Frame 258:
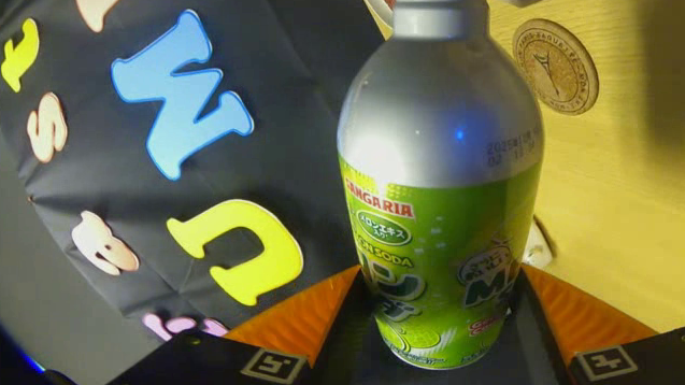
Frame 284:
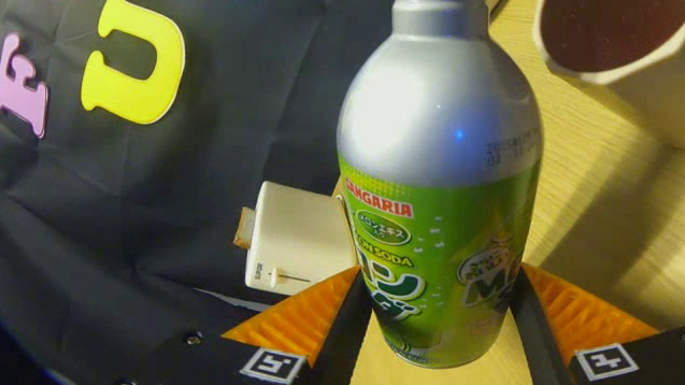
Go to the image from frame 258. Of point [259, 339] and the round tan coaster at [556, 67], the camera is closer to point [259, 339].
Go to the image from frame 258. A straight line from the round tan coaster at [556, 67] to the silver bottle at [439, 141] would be 0.24m long.
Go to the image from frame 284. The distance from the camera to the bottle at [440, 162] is 0.08m.
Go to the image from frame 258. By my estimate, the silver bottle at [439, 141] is 0.08m from the camera.
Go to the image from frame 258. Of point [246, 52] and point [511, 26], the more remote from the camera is point [246, 52].
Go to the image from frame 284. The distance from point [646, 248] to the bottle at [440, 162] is 0.15m.
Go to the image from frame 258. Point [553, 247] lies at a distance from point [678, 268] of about 0.28m.
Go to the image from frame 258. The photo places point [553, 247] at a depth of 0.51m.
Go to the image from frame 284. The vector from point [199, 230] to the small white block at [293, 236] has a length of 0.51m.
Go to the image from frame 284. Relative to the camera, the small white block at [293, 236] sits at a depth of 0.47m.
